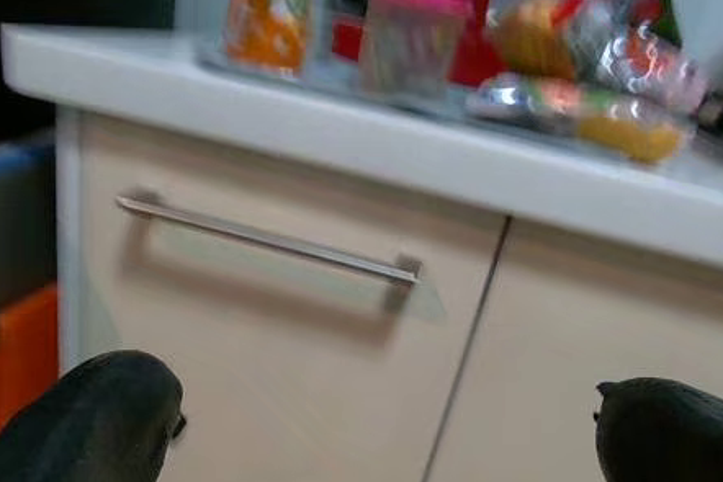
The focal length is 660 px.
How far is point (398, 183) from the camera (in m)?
0.388
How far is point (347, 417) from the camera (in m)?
0.475
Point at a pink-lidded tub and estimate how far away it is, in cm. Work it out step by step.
Pixel: (417, 20)
Endpoints: (365, 32), (457, 44)
Span in pixels = √((457 − 365)² + (44 − 32)²) = 93 px
True span ≈ 5.7 cm
Depth = focal length × true span / span in pixels = 660 × 5.7 / 93 = 40.5 cm
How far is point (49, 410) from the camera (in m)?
0.076
